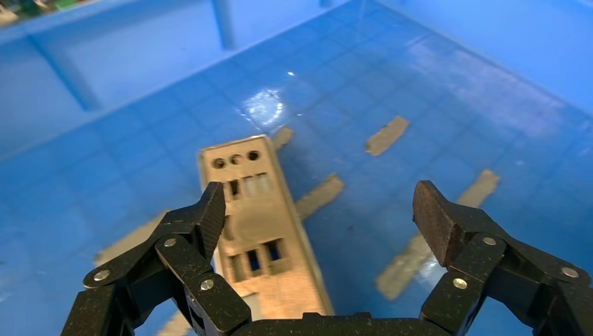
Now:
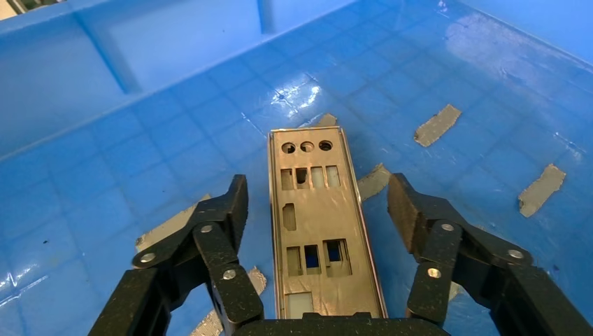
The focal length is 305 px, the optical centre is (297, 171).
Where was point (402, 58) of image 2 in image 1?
[356, 72]
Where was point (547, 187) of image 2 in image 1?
[483, 191]
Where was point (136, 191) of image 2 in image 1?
[95, 208]
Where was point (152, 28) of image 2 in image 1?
[110, 48]
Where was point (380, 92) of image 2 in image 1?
[334, 105]
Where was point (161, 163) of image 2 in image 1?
[122, 180]
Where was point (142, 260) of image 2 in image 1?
[95, 278]
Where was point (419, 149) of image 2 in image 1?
[370, 158]
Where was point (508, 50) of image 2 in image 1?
[453, 64]
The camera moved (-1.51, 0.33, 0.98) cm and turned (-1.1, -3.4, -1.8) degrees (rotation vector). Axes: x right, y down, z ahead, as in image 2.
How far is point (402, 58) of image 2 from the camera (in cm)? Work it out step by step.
Same point in image 1: (356, 72)
Lens distortion: small
With the camera's turn undone = (356, 72) rotated by (1.1, 3.4, 1.8) degrees = (379, 66)
Parallax in x = 379 − 402 = -23 px
Pixels from centre = 379 − 297 = 82 px
Depth = (focal length × move right − pixels from centre × move ahead) / parallax = (305 × (-1.51) − 82 × 0.98) / (-23) = (-460.55 − 80.36) / (-23) = -540.91 / (-23) = 23.5 cm
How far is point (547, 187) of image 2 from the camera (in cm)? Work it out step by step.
Same point in image 1: (483, 191)
Lens distortion: small
With the camera's turn undone = (483, 191) rotated by (1.1, 3.4, 1.8) degrees = (508, 192)
Parallax in x = 508 − 547 = -39 px
Pixels from centre = 508 − 297 = 211 px
Depth = (focal length × move right − pixels from centre × move ahead) / parallax = (305 × (-1.51) − 211 × 0.98) / (-39) = (-460.55 − 206.78) / (-39) = -667.33 / (-39) = 17.1 cm
